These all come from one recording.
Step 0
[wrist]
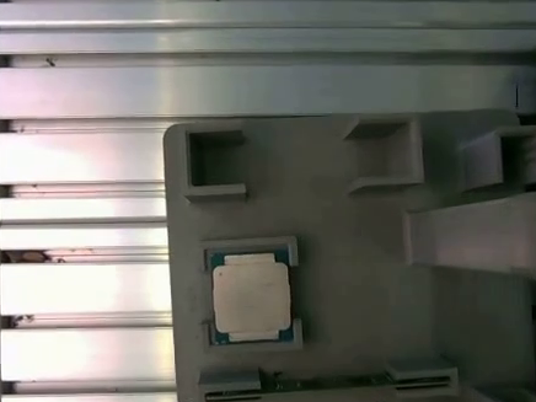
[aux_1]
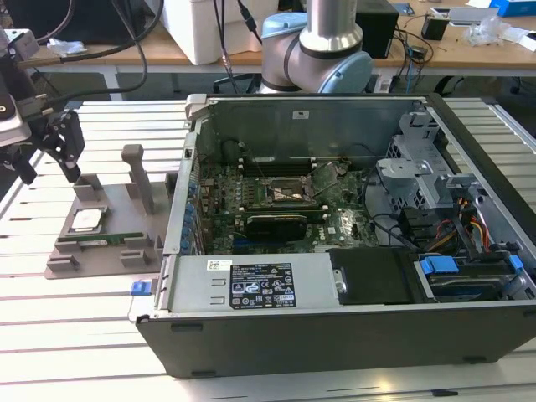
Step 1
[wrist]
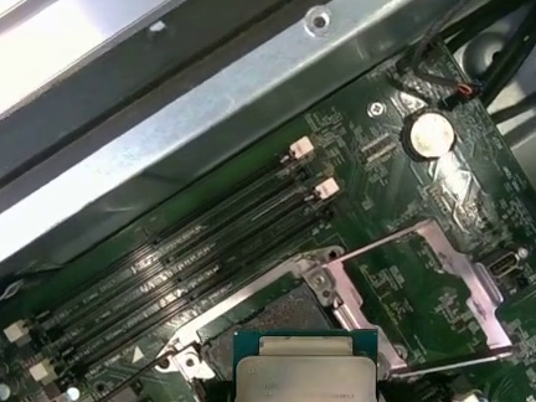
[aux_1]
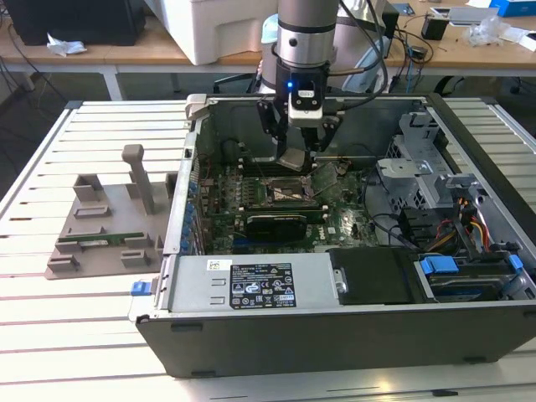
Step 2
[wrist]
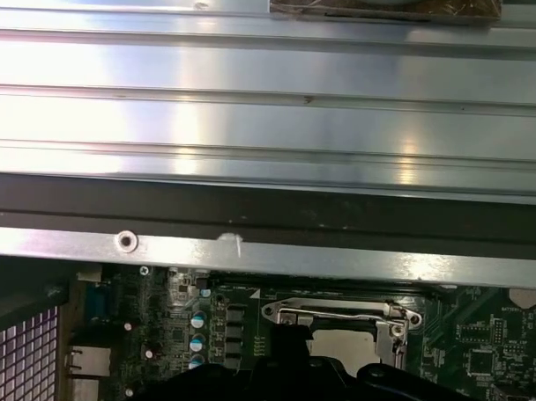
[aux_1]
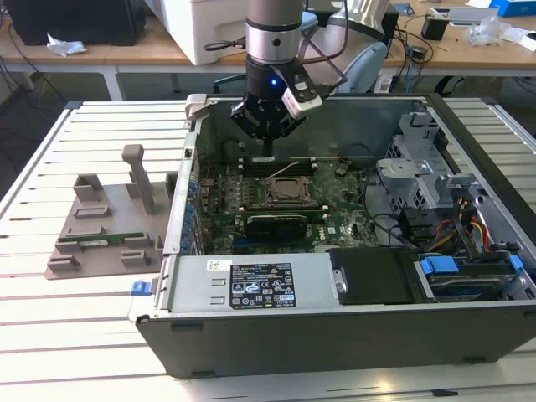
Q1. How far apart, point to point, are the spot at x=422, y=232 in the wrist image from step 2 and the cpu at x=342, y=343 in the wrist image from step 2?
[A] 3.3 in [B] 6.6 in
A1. [B]

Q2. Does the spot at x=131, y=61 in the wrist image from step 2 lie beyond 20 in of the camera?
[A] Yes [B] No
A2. [B]

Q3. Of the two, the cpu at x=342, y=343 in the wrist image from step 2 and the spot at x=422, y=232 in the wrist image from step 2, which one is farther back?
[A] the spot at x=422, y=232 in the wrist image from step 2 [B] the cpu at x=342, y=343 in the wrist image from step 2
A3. [B]

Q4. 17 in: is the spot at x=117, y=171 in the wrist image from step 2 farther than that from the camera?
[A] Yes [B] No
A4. [B]

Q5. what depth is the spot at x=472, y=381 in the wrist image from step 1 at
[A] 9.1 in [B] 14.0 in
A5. [A]

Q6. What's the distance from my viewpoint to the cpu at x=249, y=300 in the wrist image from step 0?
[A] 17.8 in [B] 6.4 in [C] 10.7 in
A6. [C]

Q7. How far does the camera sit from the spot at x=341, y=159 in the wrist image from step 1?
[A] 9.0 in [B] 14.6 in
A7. [A]

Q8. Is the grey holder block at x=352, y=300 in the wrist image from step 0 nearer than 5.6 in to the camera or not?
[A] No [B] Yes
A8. [A]

